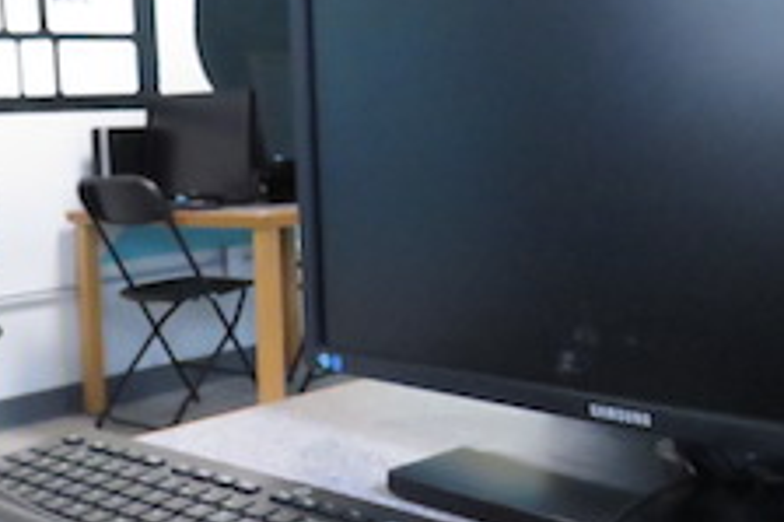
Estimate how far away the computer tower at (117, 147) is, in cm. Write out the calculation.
Opposite edges: (90, 151), (152, 151)
Physical size ≈ 22.1 cm
Size in the image = 152 - 90 = 62 px
Focal length ≈ 1170 px
Depth = focal length * physical size / size in the image = 1170 * 22.1 / 62 = 417.0 cm
